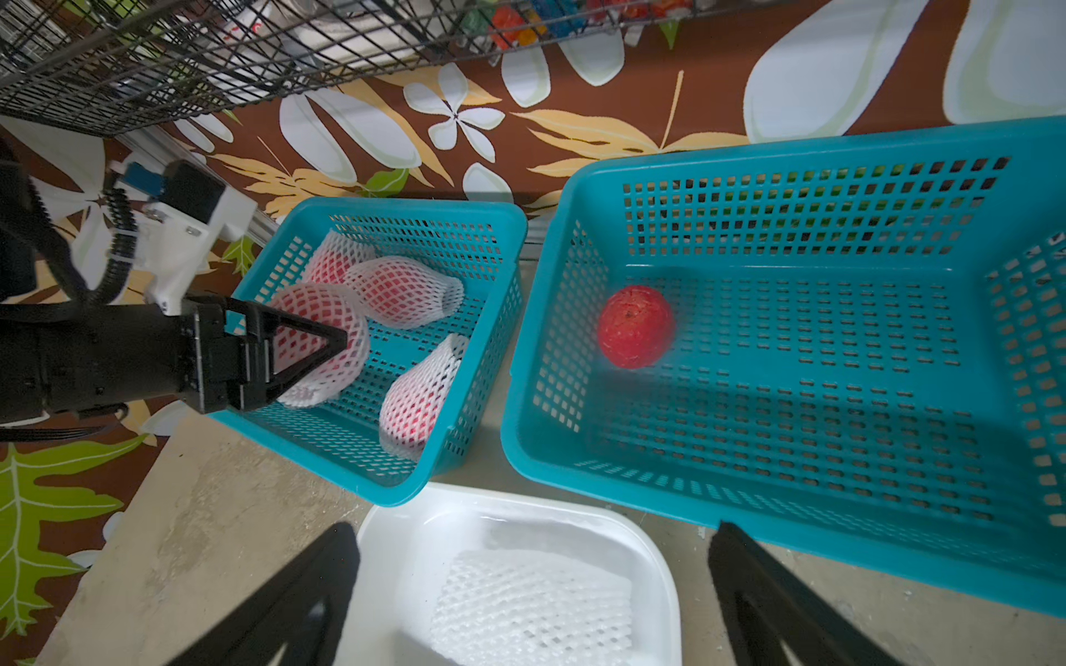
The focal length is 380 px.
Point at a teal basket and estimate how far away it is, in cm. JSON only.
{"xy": [845, 414], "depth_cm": 28.4}
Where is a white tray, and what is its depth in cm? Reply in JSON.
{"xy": [412, 537], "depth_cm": 34.6}
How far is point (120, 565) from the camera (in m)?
0.46
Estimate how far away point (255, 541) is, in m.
0.41
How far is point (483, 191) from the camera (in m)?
0.44
